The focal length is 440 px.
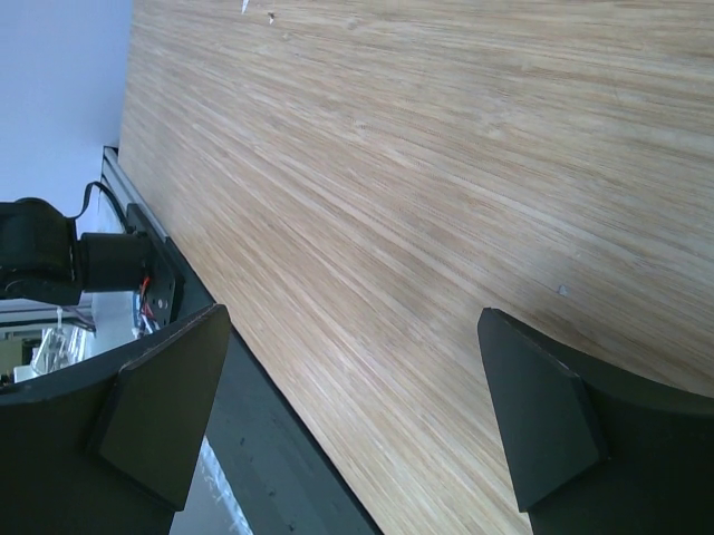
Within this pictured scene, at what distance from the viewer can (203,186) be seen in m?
0.38

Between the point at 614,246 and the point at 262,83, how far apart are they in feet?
0.81

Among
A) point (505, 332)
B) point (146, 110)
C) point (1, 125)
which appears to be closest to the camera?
point (505, 332)

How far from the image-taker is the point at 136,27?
1.791ft

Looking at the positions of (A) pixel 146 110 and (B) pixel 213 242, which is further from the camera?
(A) pixel 146 110

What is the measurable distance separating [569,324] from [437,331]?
5.5cm

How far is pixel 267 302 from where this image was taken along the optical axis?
0.957 feet

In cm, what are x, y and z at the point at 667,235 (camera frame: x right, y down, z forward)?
(8.5, -0.9, 11.9)

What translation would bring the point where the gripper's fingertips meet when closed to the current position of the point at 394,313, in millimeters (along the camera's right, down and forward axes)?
(19, 3, 51)

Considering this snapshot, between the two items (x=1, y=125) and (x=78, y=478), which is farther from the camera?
(x=1, y=125)

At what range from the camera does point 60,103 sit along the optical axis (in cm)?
62.0

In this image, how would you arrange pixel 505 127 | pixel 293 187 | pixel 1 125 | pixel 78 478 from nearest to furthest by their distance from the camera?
pixel 78 478 < pixel 505 127 < pixel 293 187 < pixel 1 125

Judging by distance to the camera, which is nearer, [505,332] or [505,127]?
[505,332]

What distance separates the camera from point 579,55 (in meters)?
0.14

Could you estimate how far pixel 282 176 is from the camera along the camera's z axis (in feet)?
0.90

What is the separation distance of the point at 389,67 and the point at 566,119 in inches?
3.63

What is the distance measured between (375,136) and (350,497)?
0.18 m

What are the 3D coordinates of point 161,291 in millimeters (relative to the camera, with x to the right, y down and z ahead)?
(-196, 24, 432)

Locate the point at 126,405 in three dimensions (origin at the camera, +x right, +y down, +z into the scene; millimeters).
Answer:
(-46, 28, 87)

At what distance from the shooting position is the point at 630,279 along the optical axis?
12.6 centimetres

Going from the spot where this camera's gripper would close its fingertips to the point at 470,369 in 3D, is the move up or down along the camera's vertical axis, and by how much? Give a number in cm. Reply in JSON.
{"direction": "down", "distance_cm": 2.2}

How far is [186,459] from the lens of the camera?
117mm

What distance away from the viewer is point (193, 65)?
393 millimetres

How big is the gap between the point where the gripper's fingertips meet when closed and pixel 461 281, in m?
0.05

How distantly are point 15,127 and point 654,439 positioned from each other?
2.570 ft

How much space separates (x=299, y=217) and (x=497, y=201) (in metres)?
0.13

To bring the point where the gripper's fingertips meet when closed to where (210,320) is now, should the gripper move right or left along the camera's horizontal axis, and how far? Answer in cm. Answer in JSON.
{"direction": "left", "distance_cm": 4.3}
